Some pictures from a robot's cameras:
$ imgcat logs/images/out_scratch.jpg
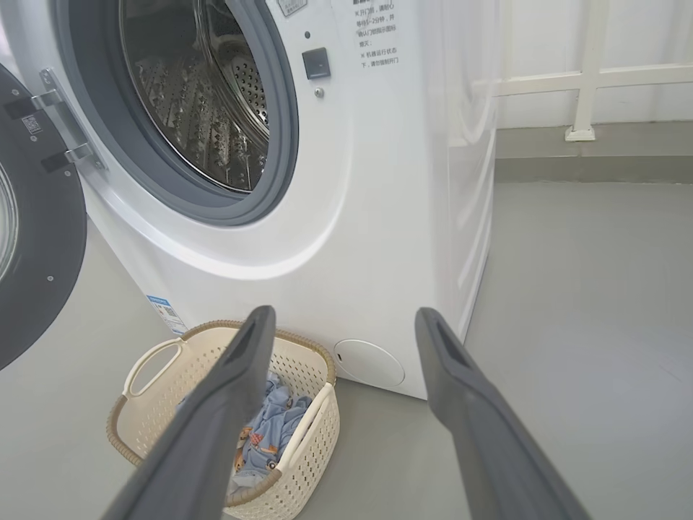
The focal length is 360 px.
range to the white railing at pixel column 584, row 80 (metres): 1.00
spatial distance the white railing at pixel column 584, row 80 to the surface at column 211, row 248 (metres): 1.07
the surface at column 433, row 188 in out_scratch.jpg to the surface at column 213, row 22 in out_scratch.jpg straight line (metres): 0.64
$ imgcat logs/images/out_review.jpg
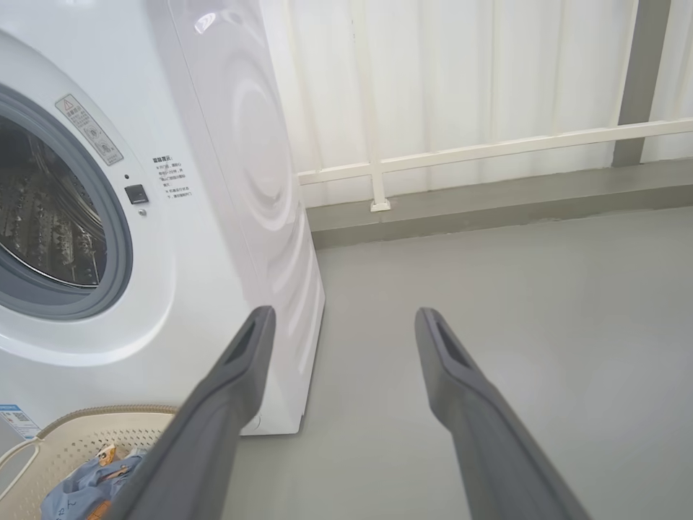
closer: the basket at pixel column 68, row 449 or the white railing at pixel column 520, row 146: basket
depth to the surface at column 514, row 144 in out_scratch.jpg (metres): 1.13
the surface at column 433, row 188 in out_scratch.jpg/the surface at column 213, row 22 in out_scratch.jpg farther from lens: surface at column 213, row 22 in out_scratch.jpg
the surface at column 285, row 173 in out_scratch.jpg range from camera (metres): 0.40
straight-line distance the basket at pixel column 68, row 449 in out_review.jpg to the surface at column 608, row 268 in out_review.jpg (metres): 1.26
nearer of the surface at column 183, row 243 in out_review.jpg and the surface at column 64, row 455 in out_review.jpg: surface at column 183, row 243 in out_review.jpg
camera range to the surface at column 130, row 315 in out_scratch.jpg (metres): 0.93
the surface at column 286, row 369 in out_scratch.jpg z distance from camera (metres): 0.57
